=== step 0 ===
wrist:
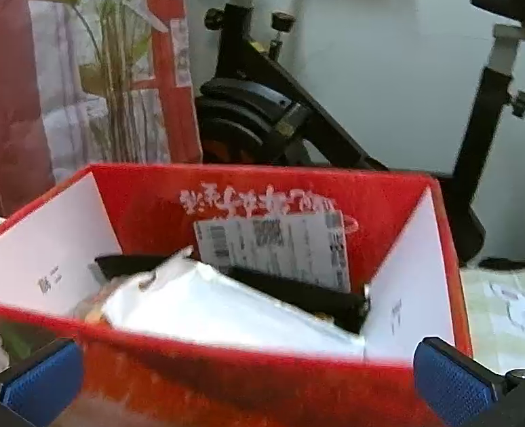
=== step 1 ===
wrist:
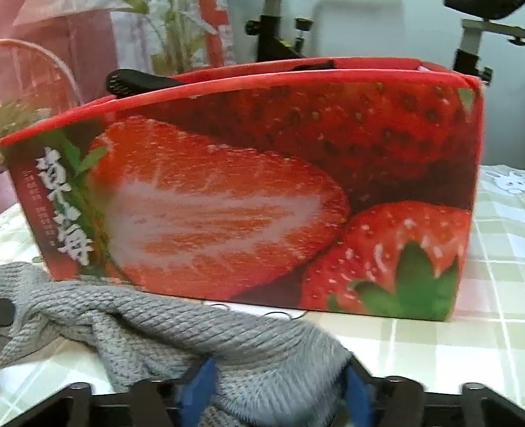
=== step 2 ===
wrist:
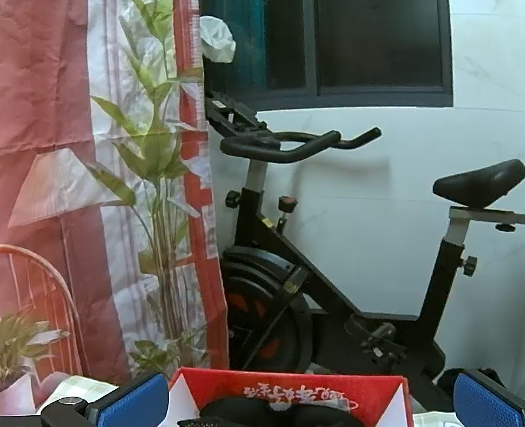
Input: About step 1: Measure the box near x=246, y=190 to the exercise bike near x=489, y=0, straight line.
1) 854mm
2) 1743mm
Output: 1
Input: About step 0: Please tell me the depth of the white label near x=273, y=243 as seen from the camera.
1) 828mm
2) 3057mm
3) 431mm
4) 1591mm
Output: 3
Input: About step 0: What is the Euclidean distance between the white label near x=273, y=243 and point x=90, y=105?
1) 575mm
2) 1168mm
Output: 1
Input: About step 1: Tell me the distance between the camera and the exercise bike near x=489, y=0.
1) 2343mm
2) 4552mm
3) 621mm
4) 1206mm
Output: 3
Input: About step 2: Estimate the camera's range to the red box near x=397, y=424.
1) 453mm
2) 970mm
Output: 1
